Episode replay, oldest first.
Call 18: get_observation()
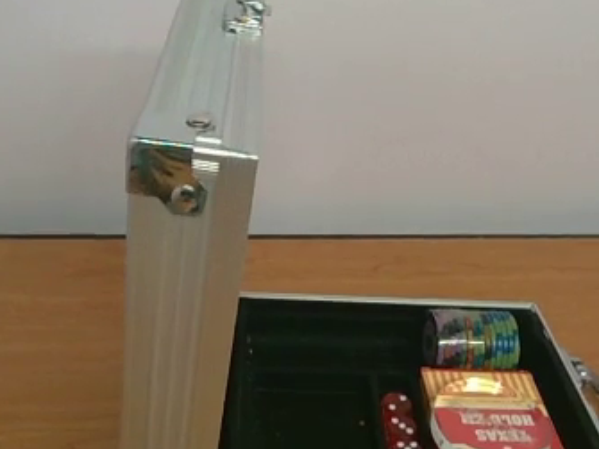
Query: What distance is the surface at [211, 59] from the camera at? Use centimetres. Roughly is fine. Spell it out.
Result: Twenty-one centimetres.
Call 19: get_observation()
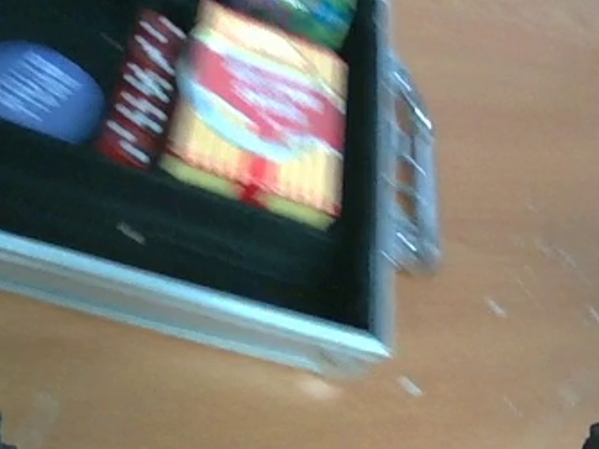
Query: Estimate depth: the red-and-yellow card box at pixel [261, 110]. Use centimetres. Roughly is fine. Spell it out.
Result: Twenty-eight centimetres.
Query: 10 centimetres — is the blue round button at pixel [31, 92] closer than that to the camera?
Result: No.
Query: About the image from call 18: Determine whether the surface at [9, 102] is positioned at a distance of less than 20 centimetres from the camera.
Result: No.
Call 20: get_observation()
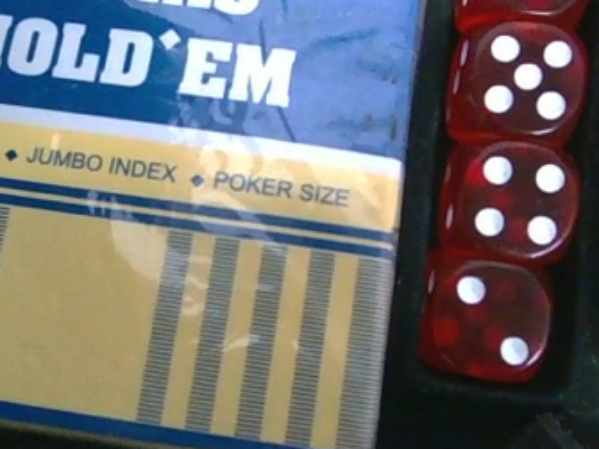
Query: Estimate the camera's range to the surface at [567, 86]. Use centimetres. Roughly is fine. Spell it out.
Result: Nine centimetres.
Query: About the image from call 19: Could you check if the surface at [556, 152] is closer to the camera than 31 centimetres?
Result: No.
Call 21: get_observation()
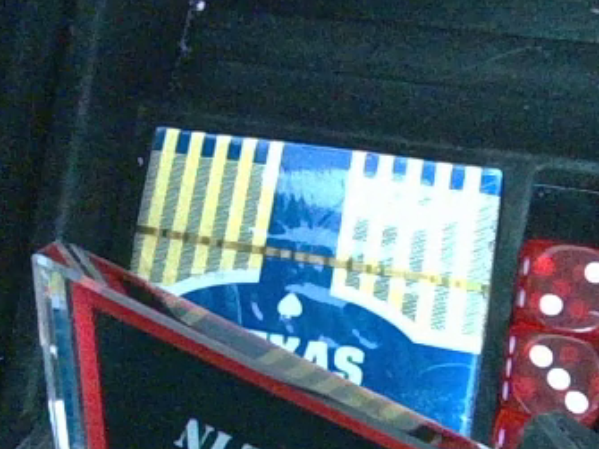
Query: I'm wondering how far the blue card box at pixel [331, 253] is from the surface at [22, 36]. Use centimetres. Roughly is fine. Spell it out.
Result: Seven centimetres.
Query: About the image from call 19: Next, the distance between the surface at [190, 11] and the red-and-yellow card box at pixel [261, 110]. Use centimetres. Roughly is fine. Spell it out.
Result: Seven centimetres.
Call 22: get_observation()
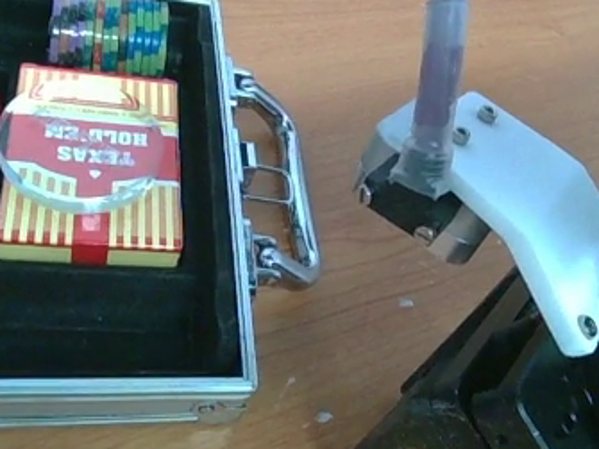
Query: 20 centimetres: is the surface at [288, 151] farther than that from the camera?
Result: Yes.
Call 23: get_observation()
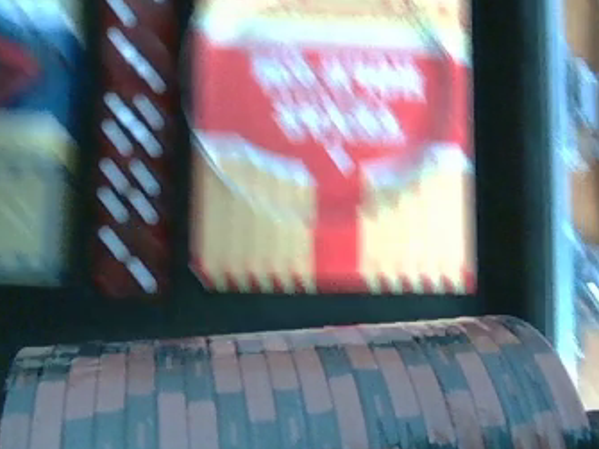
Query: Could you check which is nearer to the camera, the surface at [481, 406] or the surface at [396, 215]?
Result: The surface at [481, 406].
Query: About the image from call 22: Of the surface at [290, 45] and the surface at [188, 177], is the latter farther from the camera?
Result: No.
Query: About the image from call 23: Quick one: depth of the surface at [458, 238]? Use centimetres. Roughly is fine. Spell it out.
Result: Seventeen centimetres.
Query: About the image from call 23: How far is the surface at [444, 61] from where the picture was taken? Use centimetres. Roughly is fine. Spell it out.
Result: Seventeen centimetres.
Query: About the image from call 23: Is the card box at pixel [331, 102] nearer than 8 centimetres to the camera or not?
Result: No.
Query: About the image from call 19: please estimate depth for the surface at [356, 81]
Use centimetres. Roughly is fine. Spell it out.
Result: Thirty-two centimetres.
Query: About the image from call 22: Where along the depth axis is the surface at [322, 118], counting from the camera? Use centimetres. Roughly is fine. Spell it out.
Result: Thirty-six centimetres.
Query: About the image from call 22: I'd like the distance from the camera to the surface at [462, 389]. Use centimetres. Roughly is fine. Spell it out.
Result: Seventeen centimetres.
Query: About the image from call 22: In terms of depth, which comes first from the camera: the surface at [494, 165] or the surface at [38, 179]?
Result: The surface at [494, 165].
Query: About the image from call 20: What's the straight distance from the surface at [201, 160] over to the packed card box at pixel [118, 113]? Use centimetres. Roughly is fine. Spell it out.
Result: One centimetre.
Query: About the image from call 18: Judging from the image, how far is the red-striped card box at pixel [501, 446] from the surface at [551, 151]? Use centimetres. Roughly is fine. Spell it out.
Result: Thirty centimetres.
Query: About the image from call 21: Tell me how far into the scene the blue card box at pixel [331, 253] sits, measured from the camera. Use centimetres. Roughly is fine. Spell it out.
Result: Twelve centimetres.
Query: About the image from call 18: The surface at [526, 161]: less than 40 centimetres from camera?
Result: No.
